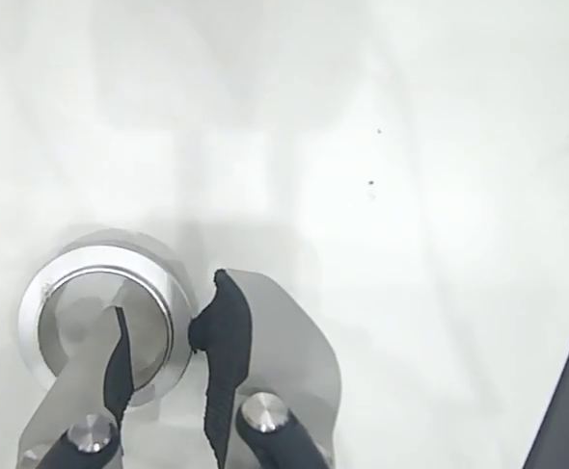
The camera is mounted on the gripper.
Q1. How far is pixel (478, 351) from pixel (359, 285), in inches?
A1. About 1.7 inches.

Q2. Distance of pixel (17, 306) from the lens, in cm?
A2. Around 12.2 centimeters.

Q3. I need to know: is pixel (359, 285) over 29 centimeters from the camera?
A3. nope

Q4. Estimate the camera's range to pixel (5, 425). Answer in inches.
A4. The camera is 4.8 inches from pixel (5, 425).

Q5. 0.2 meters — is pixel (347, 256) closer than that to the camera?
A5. yep

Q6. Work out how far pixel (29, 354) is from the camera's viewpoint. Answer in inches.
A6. It's 4.6 inches away.

